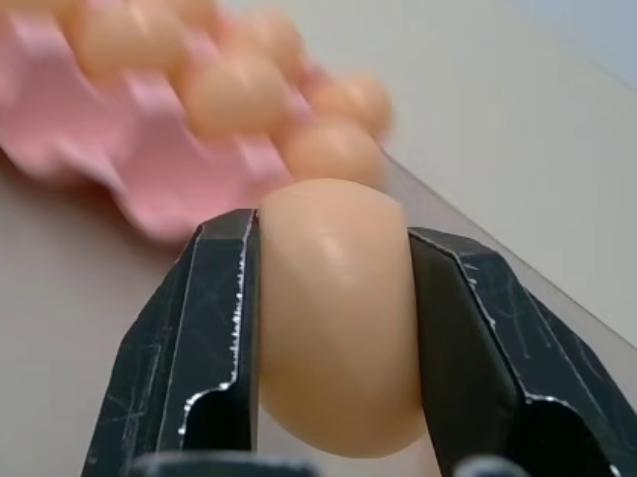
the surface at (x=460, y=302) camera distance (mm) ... 73
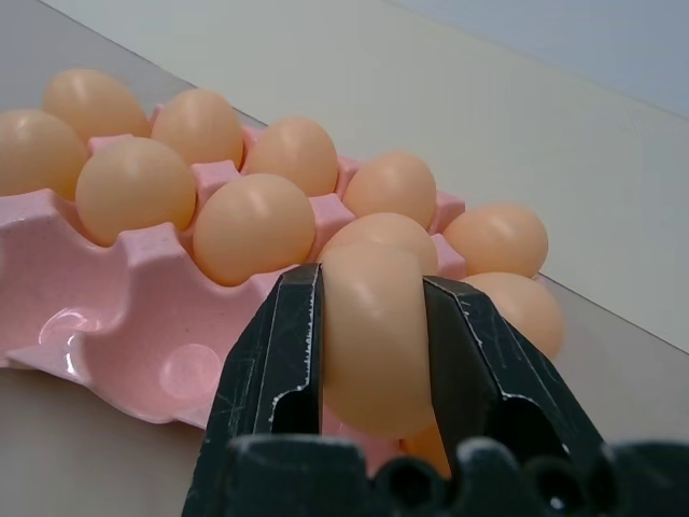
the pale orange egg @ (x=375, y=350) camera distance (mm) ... 82
